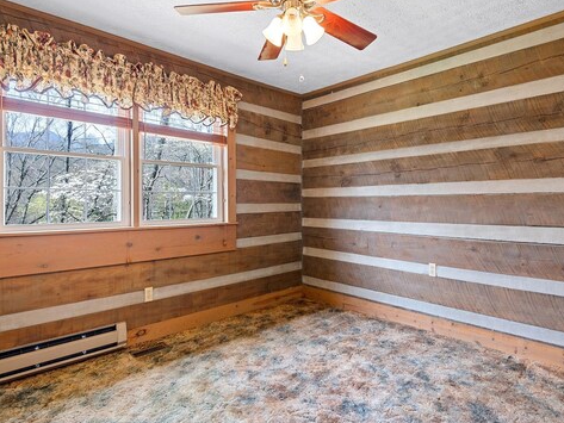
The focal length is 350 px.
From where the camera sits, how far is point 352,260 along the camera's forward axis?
380cm

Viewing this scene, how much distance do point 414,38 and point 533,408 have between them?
9.05ft

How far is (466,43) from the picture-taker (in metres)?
2.87

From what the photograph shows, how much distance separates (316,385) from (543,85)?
2.71 m

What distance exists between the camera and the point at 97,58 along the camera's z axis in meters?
2.78

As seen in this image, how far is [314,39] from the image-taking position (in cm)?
188

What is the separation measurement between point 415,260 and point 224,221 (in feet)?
6.37

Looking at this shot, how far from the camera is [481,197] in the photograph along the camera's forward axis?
2.81 metres

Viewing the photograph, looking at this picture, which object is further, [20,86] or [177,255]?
[177,255]

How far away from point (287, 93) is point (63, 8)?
7.49 ft

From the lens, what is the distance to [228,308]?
3.65 meters

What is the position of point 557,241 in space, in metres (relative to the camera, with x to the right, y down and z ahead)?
(2.01, 0.22, 2.41)

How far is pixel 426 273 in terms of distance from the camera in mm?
3171

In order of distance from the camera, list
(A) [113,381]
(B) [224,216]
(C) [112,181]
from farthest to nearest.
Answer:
(B) [224,216] → (C) [112,181] → (A) [113,381]

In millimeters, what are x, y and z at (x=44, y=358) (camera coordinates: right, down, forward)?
(-1676, 1045, 2578)

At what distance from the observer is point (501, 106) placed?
106 inches

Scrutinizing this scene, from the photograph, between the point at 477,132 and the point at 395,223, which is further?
the point at 395,223

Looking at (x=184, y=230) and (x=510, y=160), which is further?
(x=184, y=230)

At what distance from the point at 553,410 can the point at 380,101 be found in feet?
9.40

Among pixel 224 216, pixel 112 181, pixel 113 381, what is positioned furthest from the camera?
pixel 224 216

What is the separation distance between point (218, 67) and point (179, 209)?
1.45 m

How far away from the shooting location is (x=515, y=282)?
2.61 meters

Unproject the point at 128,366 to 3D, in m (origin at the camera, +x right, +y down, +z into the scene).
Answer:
(-1.13, 1.15, 2.65)
